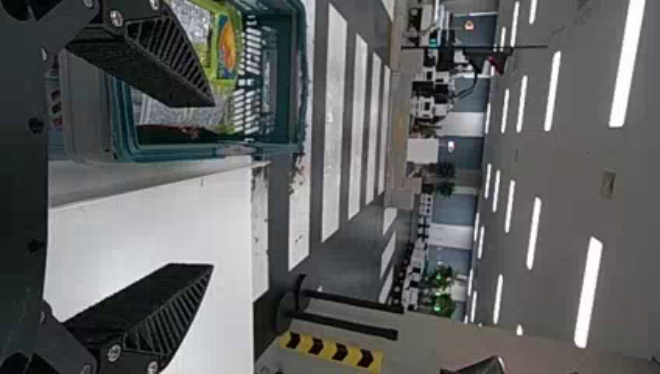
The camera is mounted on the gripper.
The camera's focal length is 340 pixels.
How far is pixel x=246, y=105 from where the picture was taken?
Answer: That's 19.9 in.
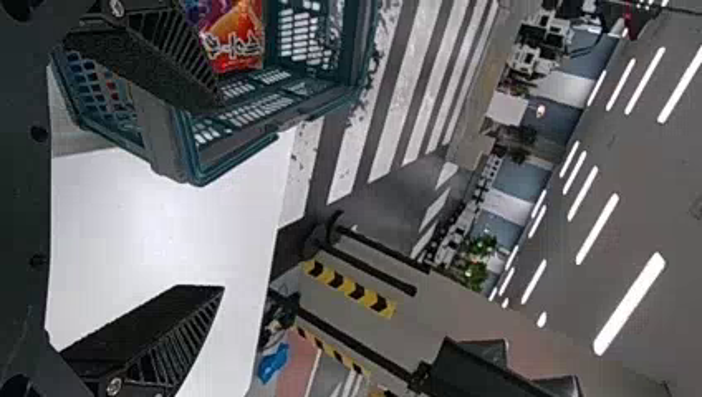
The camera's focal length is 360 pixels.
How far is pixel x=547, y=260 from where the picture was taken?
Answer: That's 316.1 in.
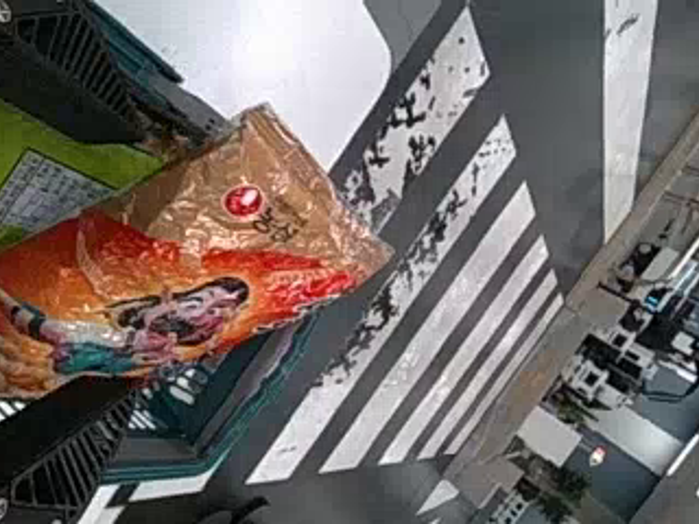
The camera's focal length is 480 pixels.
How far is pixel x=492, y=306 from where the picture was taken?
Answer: That's 151.7 in.
